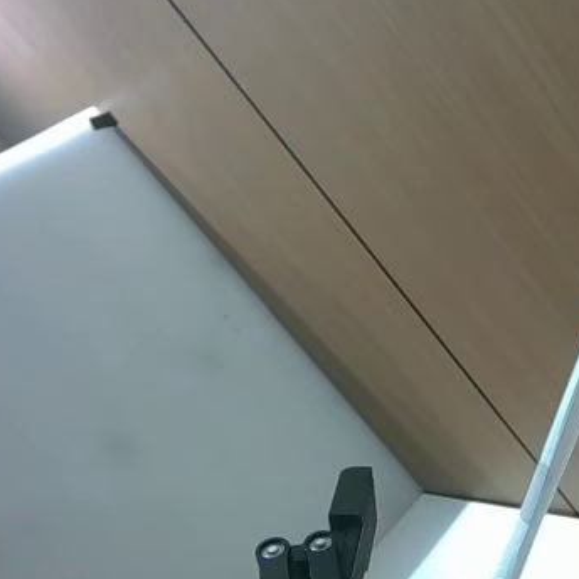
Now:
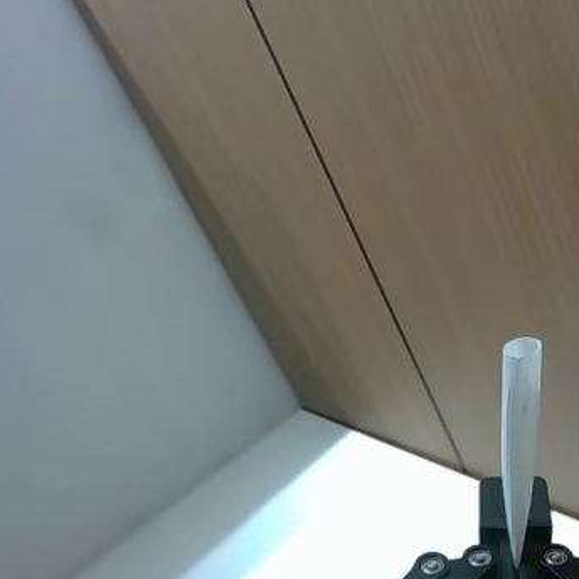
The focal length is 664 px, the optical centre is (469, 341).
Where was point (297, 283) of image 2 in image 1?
[385, 372]
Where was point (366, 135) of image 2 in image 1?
[397, 220]
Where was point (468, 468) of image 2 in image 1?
out of view
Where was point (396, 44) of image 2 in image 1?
[396, 136]
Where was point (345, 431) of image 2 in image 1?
[465, 503]
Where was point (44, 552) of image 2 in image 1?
out of view
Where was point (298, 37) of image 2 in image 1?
[324, 156]
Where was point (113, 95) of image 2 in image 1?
[206, 251]
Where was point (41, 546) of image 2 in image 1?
out of view
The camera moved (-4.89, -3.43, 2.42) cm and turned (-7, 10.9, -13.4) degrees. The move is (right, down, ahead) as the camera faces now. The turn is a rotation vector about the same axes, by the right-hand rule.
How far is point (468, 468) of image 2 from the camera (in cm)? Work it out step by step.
In image 1: out of view, so can't triangulate
Depth by eye ≈ 68.0 cm
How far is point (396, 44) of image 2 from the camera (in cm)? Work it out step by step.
In image 1: (396, 136)
Lens distortion: small
Without the rotation = (396, 136) rotated by (7, -10.9, 13.4) degrees = (323, 7)
Disparity in x = 323 - 396 = -73 px
Pixels from centre = 323 - 469 = -146 px
Depth = (focal length * move right - pixels from centre * move ahead) / disparity = (664 * (-4.89) - (-146) * 2.42) / (-73) = (-3246.96 - (-353.32)) / (-73) = -2893.64 / (-73) = 39.6 cm
